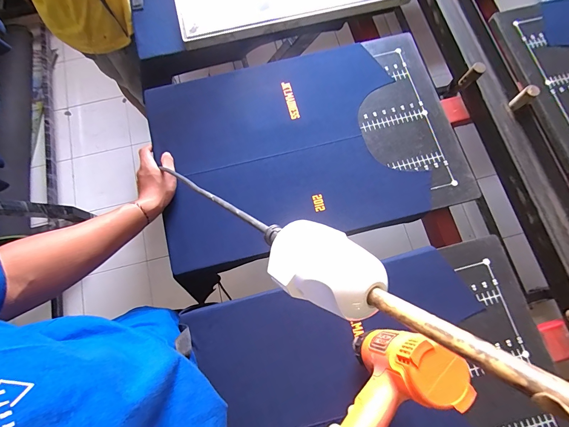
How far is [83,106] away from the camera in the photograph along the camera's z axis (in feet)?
5.915

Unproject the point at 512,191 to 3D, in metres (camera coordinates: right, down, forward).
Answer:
(0.437, -0.042, 0.572)

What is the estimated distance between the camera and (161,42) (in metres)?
0.679

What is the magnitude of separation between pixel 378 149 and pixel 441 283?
27.9 cm

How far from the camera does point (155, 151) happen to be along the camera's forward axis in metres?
0.595

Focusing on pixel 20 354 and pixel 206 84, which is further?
pixel 206 84

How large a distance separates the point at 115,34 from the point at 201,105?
0.353m

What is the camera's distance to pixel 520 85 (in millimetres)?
641

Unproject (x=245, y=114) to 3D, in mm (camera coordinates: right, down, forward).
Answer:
(-81, -208, 628)

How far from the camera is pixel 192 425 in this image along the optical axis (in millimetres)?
329

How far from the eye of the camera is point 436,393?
278mm

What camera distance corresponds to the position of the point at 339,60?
0.667 m

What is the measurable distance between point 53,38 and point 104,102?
628 mm

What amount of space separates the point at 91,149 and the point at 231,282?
1.408m

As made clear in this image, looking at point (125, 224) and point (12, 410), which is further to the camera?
point (125, 224)

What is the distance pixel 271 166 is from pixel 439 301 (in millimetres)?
398

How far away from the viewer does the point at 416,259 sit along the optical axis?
0.551m

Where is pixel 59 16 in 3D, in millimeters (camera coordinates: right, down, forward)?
(-538, -471, 715)

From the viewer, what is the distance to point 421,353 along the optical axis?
288 mm

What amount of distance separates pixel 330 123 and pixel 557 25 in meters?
0.583

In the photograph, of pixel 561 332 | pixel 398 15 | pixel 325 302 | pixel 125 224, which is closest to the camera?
pixel 325 302

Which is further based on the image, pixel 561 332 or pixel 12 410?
pixel 561 332

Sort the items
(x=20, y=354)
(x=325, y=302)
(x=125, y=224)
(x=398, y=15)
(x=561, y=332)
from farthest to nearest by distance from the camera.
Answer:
(x=398, y=15) > (x=561, y=332) > (x=125, y=224) > (x=20, y=354) > (x=325, y=302)
